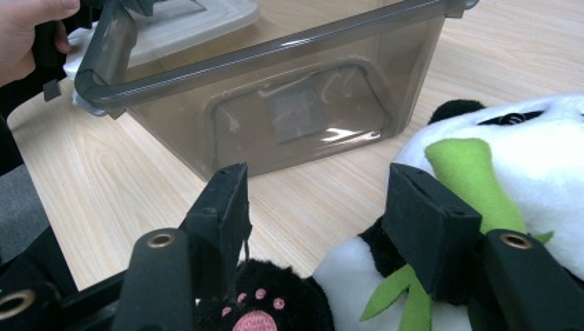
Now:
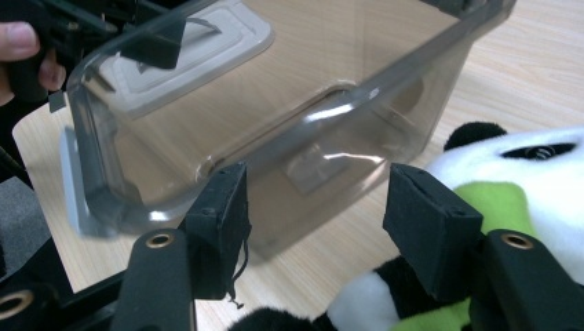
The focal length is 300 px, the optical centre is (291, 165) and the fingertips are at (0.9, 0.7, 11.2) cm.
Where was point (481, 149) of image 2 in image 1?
[459, 120]
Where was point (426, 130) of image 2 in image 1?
[405, 110]
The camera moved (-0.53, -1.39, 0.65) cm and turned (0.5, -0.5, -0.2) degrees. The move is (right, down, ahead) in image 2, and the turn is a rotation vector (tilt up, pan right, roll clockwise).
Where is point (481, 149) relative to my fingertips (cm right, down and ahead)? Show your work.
Same point in image 1: (459, 120)
Lens distortion: small
With the camera's turn undone = (459, 120) rotated by (-0.5, 0.5, 0.2) degrees = (462, 123)
Parallax in y = 123 - 149 = -26 px
Pixels from centre = 123 - 165 = -42 px
Depth = (focal length * move down - pixels from centre * move ahead) / parallax = (300 * (-1.39) - (-42) * 0.65) / (-26) = (-417 - (-27.3)) / (-26) = -389.7 / (-26) = 15.0 cm
Right of the camera = (x - centre x) * depth / focal length = (481 - 291) * 15.0 / 300 = 9.5 cm
Down from the camera = (y - centre y) * depth / focal length = (149 - 165) * 15.0 / 300 = -0.8 cm
Offset = (right, down, depth) - fingertips = (9.5, -0.8, 15.0) - (0.9, 0.7, 11.2) = (8.6, -1.5, 3.8) cm
Between the fingers? no
